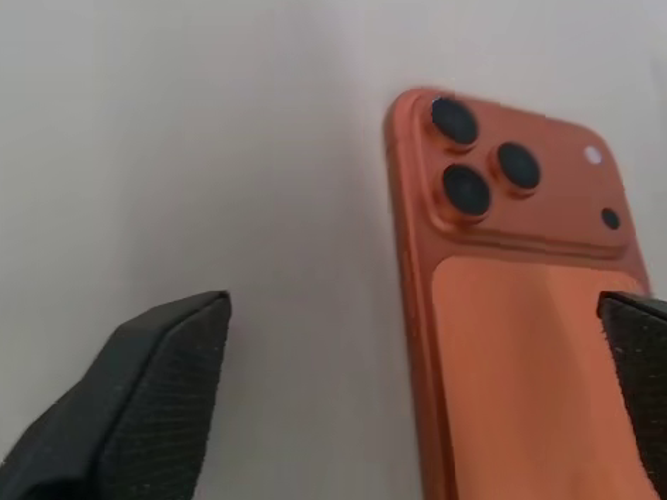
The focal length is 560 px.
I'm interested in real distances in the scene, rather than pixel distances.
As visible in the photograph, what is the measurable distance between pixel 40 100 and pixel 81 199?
0.023 metres

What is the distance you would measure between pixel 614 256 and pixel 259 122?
0.102m

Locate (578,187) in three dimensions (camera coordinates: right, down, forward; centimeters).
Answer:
(6.8, -1.8, 15.1)

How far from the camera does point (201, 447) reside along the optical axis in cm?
8.4

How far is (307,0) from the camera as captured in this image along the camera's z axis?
150 mm

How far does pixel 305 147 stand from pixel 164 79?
0.035 metres

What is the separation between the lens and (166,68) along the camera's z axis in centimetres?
12.6

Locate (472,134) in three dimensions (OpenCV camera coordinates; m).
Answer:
(0.035, -0.029, 0.140)

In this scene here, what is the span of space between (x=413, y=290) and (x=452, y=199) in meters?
0.024

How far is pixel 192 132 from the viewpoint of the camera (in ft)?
0.404

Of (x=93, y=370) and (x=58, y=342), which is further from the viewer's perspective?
(x=58, y=342)

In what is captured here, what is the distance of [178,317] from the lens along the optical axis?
8.1 centimetres

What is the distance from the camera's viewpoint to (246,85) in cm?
13.3

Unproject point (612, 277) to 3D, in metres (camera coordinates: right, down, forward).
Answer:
(0.075, 0.007, 0.145)

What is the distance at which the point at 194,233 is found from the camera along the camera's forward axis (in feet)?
0.376

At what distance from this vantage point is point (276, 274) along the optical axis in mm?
119

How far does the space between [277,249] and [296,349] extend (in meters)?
0.022

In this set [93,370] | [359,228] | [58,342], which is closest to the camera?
[93,370]

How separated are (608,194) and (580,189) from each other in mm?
12

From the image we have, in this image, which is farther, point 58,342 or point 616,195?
point 616,195

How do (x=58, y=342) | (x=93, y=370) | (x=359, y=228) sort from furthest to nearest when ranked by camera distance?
(x=359, y=228) → (x=58, y=342) → (x=93, y=370)

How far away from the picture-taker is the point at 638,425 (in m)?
0.084

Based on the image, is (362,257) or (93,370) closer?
(93,370)
